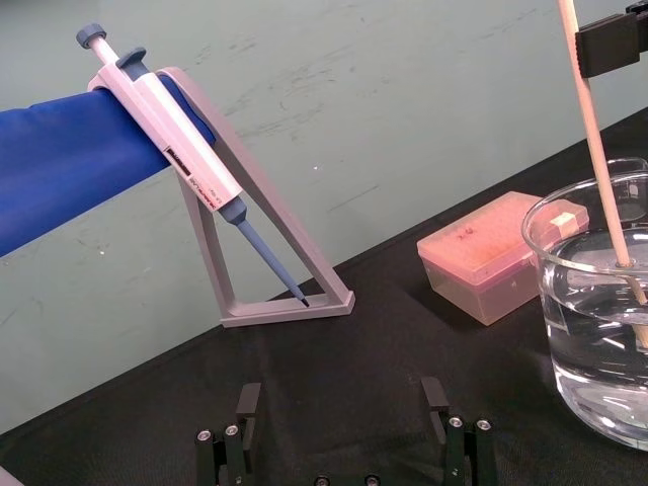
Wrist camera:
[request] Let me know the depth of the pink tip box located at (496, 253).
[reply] 292 millimetres
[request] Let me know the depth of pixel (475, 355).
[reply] 297 millimetres
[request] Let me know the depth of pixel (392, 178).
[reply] 774 millimetres
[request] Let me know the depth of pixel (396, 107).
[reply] 723 millimetres
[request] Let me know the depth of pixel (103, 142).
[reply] 258 millimetres
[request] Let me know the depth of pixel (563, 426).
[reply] 236 millimetres
